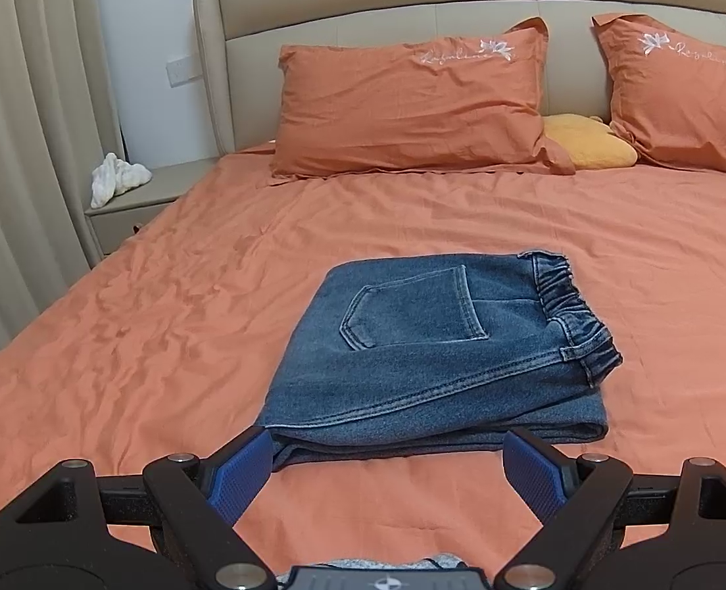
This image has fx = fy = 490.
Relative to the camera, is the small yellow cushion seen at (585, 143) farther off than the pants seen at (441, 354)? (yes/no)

Yes

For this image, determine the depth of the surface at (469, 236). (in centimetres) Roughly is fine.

Approximately 70 centimetres

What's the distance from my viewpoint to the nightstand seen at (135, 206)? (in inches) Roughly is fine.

Approximately 52 inches

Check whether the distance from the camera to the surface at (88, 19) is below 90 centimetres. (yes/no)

No

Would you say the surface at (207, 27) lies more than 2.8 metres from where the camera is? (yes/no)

No

